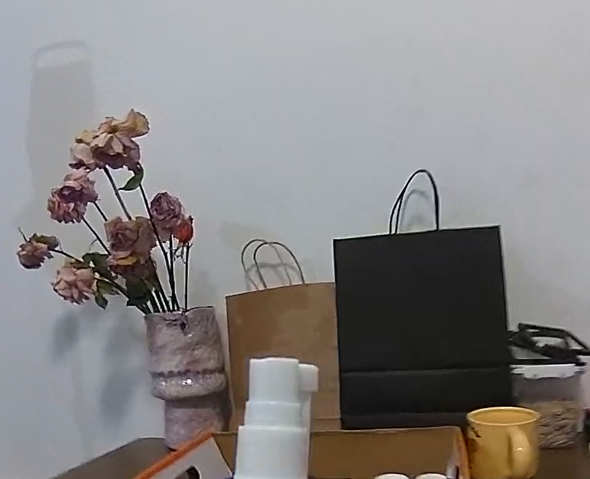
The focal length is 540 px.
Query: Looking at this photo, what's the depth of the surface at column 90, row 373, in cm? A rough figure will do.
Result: 107 cm
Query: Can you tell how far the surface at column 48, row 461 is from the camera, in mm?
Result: 1104 mm
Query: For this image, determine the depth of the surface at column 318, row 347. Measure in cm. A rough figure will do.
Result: 85 cm
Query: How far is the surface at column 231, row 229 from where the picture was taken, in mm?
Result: 988 mm
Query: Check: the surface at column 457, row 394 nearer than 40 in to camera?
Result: Yep
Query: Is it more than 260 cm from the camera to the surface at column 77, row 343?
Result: Nope
